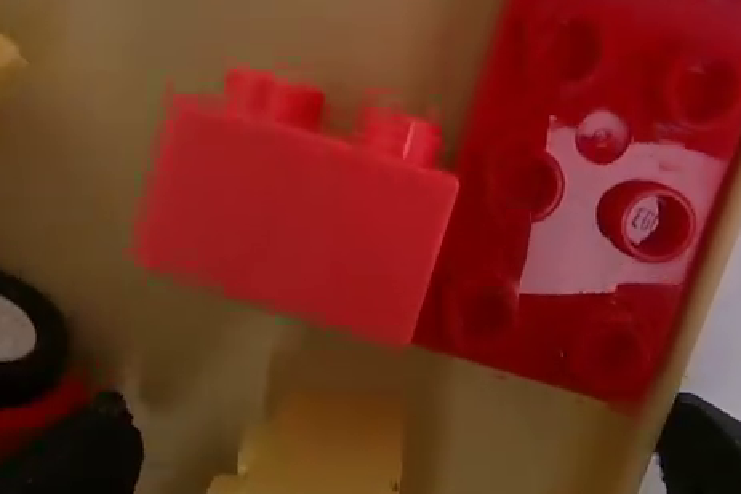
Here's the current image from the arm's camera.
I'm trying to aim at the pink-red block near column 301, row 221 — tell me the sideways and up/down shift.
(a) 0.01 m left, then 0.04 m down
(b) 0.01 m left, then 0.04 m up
b
